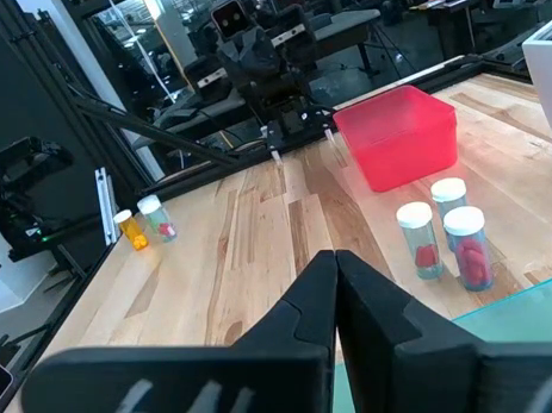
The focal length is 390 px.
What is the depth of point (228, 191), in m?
0.68
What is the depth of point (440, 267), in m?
0.32
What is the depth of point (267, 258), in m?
0.44
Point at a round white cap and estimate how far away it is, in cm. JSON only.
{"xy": [415, 212], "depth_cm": 30.0}
